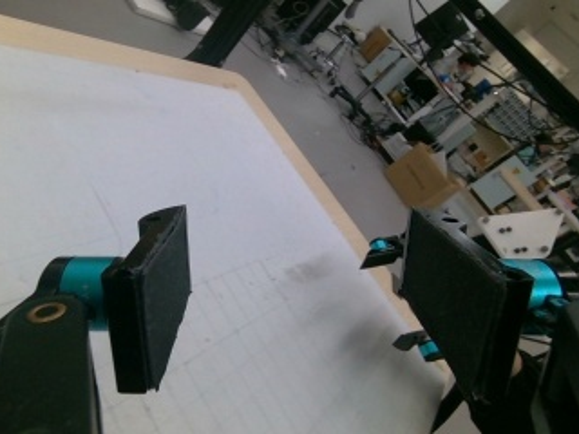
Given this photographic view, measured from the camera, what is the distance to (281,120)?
2.33 m

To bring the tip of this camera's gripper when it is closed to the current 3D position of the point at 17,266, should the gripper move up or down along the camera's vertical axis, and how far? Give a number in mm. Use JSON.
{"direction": "down", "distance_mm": 23}

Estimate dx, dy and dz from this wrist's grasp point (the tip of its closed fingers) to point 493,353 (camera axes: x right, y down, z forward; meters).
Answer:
(0.036, 0.017, -0.041)

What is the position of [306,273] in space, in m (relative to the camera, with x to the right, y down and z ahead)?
(0.018, 0.063, 0.439)

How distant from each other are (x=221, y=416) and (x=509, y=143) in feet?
14.85

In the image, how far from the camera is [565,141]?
3780mm

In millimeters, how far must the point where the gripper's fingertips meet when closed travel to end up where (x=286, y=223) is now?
360

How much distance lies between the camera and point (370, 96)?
150.39 inches

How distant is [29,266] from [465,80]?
14.381ft

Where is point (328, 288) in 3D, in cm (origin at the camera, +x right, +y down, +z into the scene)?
(4.3, 8.1, 45.4)

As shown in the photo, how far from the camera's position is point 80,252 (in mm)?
258

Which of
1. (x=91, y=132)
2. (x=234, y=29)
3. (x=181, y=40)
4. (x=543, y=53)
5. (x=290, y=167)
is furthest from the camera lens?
(x=543, y=53)

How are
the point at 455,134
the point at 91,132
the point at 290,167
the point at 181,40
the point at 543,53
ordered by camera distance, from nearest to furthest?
the point at 91,132 → the point at 290,167 → the point at 181,40 → the point at 455,134 → the point at 543,53

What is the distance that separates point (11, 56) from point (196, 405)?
323 millimetres

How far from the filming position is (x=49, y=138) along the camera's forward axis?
0.30 meters

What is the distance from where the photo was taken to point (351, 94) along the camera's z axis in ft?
11.90

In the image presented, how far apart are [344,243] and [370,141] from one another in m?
2.91

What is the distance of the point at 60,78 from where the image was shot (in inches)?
13.59

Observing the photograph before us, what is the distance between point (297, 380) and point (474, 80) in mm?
4282

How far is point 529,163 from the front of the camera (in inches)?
158.96

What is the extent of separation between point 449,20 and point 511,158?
166.0 centimetres

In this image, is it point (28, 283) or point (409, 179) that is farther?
point (409, 179)

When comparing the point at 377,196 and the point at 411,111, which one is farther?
the point at 411,111

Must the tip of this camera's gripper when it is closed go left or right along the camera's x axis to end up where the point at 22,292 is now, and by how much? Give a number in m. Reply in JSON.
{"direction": "left", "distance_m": 0.156}

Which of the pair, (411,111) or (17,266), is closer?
(17,266)

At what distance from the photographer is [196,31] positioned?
89.00 inches

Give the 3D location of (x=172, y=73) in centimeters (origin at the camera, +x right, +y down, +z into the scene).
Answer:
(-15.3, -18.8, 50.1)
